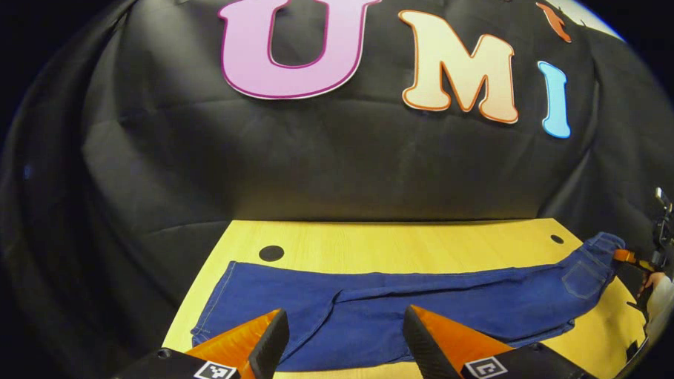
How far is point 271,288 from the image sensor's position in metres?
0.357

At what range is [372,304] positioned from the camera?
1.080 feet

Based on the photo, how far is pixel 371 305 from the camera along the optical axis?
1.069 feet

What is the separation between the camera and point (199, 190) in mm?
505

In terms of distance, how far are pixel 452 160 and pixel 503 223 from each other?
1.084ft

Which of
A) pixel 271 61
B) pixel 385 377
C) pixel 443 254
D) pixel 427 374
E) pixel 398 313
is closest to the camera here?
pixel 427 374

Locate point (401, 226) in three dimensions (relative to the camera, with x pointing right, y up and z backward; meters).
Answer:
(0.164, -0.105, -0.578)

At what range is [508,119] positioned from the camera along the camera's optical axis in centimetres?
46.8

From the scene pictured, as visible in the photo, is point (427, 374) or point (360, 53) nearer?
point (427, 374)

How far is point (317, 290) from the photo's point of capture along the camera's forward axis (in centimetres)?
35.9

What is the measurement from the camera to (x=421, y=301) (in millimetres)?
330

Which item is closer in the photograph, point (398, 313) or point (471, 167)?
point (398, 313)

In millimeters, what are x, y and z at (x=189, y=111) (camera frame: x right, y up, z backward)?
(-308, 195, -406)

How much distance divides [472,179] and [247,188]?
551 mm

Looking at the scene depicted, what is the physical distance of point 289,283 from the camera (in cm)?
37.1

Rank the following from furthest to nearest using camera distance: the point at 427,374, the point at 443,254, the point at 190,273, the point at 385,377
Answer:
1. the point at 190,273
2. the point at 443,254
3. the point at 385,377
4. the point at 427,374

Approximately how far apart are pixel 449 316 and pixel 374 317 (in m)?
0.123

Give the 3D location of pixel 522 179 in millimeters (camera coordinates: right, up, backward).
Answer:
(557, 55, -559)

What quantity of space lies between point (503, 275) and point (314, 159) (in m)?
0.485

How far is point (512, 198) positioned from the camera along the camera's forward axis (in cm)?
58.4

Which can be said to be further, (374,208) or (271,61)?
(374,208)

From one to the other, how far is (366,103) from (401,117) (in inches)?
3.08

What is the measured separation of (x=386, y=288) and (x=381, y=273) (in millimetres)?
51
